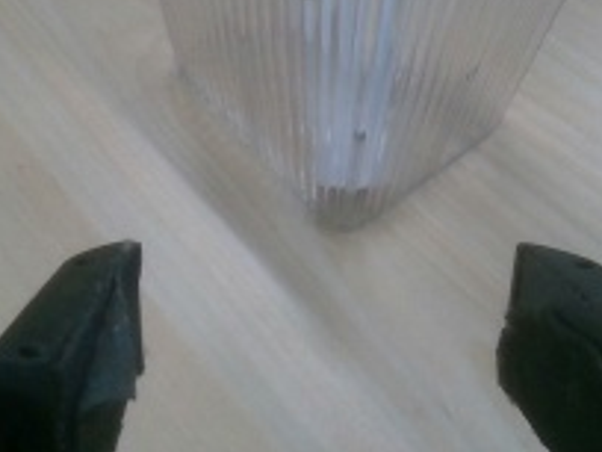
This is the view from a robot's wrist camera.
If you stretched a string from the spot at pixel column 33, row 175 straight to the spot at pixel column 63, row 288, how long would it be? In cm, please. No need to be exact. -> 16 cm
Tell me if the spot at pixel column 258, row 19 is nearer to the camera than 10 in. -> yes
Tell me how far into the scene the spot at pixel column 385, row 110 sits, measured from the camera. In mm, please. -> 162 mm
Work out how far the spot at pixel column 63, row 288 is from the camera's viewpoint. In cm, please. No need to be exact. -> 8 cm
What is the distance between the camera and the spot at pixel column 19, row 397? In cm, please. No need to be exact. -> 6 cm
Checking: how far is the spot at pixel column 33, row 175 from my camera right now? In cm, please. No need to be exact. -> 22 cm
